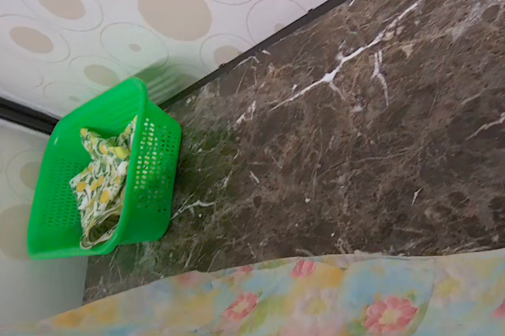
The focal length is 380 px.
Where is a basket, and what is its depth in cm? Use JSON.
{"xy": [105, 114], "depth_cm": 70.5}
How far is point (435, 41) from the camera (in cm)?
40.2
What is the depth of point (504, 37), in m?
0.358
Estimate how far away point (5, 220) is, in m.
0.735
